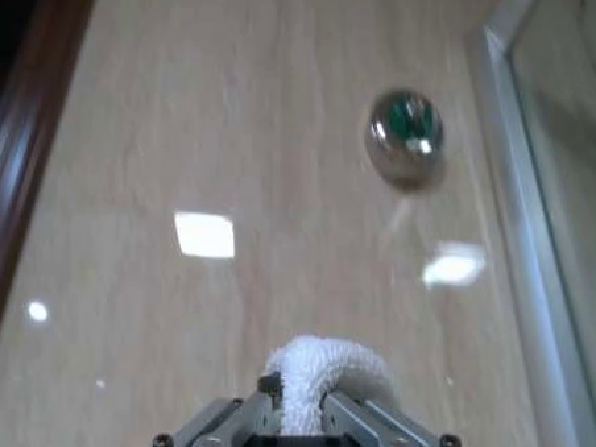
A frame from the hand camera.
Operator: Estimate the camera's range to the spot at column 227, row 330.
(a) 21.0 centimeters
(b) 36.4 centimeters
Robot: b
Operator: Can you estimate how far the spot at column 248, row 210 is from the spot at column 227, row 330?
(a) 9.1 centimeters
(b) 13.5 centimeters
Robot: a
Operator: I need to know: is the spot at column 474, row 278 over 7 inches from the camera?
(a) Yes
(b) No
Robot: a
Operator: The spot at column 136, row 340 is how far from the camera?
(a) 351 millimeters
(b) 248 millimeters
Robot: a
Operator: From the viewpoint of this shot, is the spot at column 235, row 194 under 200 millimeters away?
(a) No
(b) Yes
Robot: a
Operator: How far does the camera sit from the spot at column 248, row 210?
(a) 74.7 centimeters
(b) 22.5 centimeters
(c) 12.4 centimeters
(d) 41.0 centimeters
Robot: d
